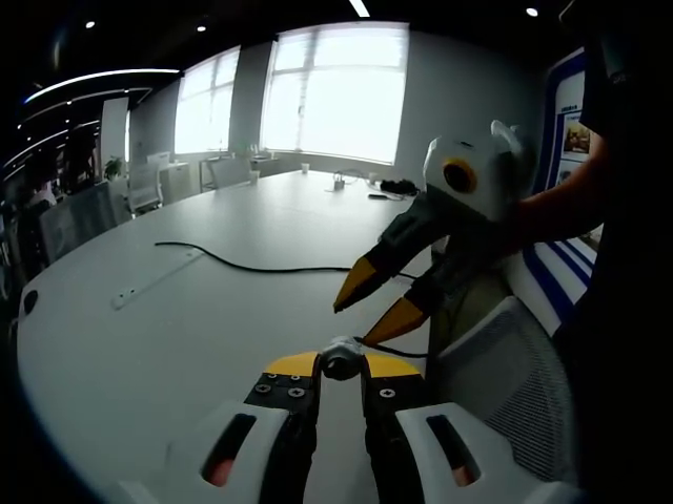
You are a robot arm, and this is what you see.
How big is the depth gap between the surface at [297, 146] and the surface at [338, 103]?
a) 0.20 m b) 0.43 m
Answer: b
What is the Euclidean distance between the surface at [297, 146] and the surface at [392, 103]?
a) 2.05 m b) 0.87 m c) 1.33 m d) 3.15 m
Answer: c
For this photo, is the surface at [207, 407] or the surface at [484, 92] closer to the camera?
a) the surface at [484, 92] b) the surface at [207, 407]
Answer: b
